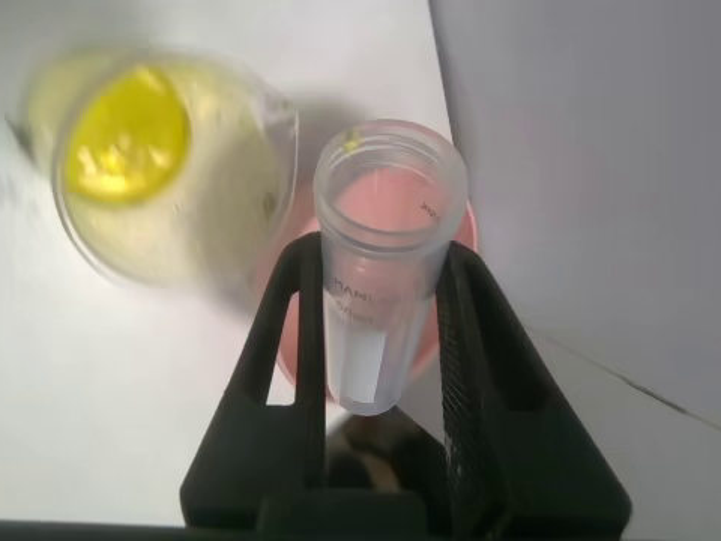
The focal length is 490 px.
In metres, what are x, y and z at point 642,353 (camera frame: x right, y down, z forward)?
(0.207, 0.061, 0.366)

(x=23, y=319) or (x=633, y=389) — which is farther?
(x=633, y=389)

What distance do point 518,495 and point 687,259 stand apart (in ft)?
0.915

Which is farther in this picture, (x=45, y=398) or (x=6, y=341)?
(x=45, y=398)

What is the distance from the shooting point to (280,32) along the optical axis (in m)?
0.263

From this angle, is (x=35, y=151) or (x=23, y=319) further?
(x=23, y=319)

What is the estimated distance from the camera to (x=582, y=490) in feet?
0.226

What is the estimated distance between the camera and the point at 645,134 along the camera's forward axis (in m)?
0.263

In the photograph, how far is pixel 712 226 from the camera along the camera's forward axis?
0.265 meters

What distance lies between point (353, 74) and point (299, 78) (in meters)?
0.039

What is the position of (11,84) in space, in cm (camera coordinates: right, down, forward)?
(-14.8, -7.9, 19.9)

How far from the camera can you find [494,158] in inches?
14.05

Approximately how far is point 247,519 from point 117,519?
317mm

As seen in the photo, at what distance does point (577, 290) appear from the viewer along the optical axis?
37.5 centimetres

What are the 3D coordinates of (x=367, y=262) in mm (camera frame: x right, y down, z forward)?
(1, -2, 111)

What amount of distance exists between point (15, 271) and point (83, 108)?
0.084 m

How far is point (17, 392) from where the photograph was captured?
245mm

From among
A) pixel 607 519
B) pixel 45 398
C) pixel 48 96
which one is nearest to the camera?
pixel 607 519

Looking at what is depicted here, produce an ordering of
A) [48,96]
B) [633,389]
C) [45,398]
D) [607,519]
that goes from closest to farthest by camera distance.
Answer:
1. [607,519]
2. [48,96]
3. [45,398]
4. [633,389]

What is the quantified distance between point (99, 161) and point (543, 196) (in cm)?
27.7

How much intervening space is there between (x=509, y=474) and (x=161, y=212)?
0.773 feet

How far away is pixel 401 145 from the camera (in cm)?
11.7

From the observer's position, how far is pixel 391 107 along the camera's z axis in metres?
0.328
